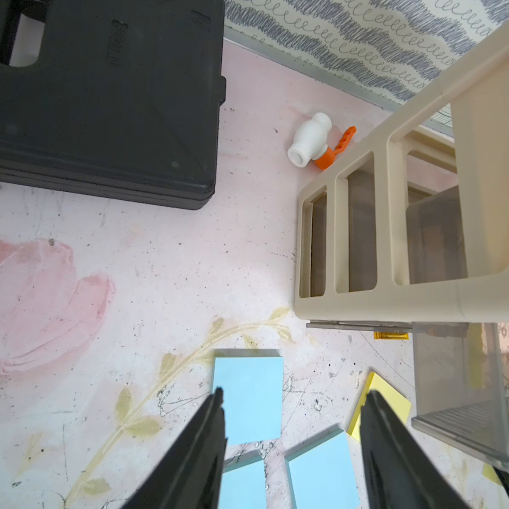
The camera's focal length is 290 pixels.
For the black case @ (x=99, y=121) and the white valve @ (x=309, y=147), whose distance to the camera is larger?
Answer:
The white valve is farther.
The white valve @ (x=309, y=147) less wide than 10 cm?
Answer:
Yes.
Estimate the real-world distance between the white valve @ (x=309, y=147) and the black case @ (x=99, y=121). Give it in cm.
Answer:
roughly 22.9 cm
